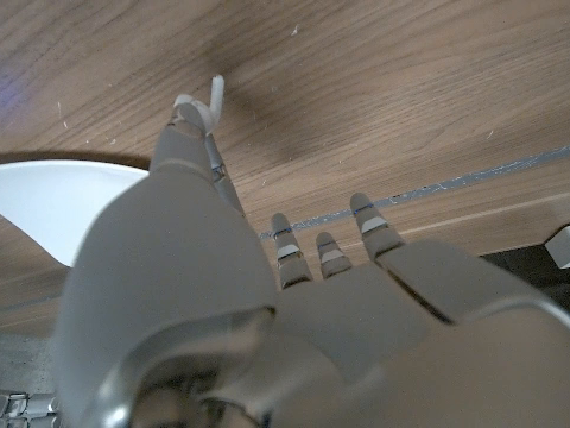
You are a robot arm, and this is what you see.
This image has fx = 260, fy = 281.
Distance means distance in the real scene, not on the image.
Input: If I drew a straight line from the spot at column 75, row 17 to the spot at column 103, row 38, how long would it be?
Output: 0.016 metres.
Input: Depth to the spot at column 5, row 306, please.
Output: 0.534 metres.
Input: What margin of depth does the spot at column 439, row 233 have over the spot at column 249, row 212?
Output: 0.091 metres.
